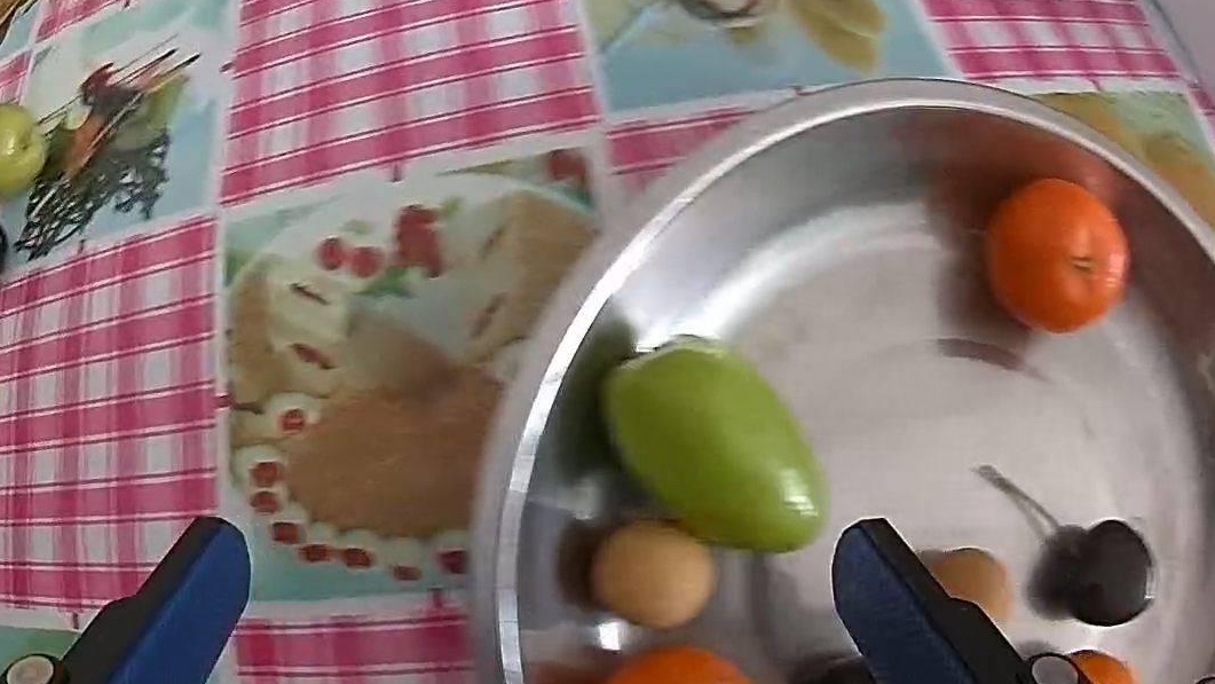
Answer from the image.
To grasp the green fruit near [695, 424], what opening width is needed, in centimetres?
About 3.3 centimeters.

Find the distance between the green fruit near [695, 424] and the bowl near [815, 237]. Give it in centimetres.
About 6.9 centimeters.

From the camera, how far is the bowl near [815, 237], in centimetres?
About 17.3 centimeters.

